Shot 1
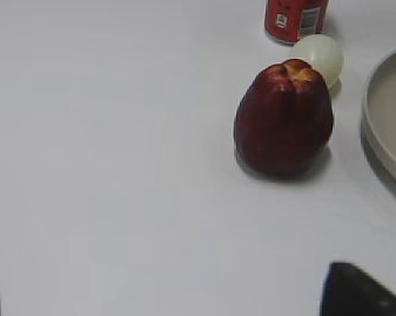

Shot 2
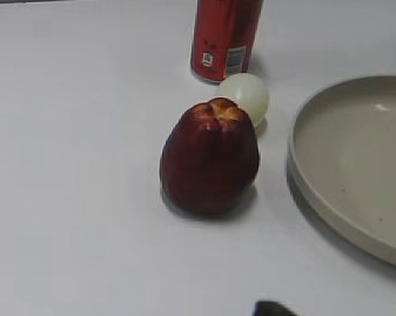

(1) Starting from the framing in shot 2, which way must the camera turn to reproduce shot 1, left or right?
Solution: left
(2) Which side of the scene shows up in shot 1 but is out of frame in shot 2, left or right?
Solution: left
